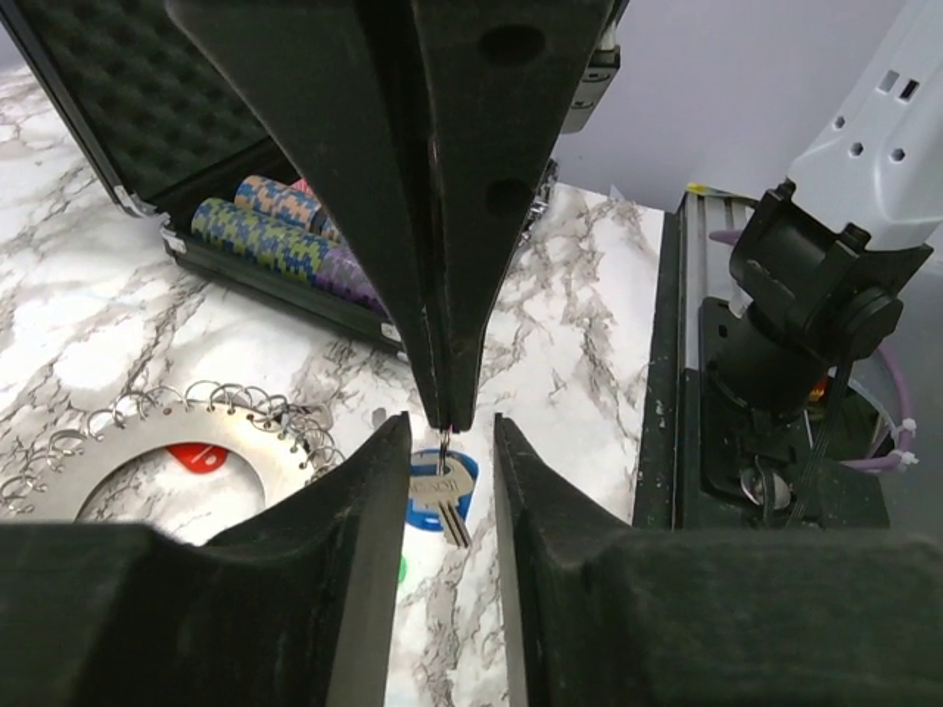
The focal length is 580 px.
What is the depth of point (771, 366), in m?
0.361
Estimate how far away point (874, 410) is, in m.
0.422
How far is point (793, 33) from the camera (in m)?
0.512
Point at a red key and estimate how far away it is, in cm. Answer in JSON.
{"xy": [201, 457], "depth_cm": 30.9}
